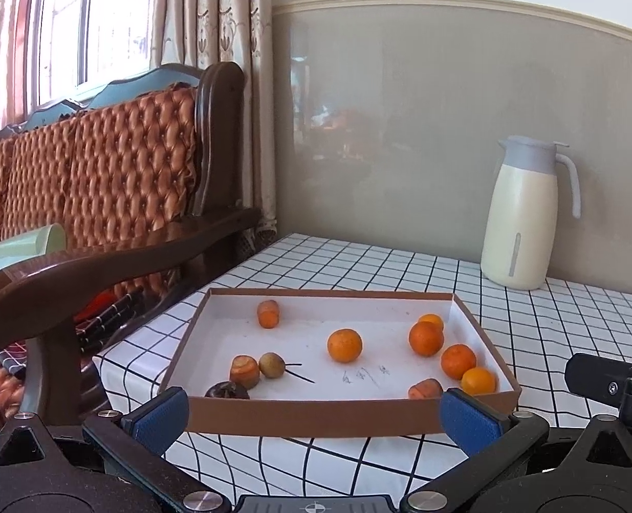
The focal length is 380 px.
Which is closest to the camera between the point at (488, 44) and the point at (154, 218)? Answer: Looking at the point at (488, 44) and the point at (154, 218), what sits nearer the lens is the point at (488, 44).
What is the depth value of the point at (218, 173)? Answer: The distance between the lens and the point at (218, 173) is 0.788m.
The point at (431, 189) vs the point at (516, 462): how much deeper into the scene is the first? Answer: The difference in camera distance, the point at (431, 189) minus the point at (516, 462), is 0.708m.
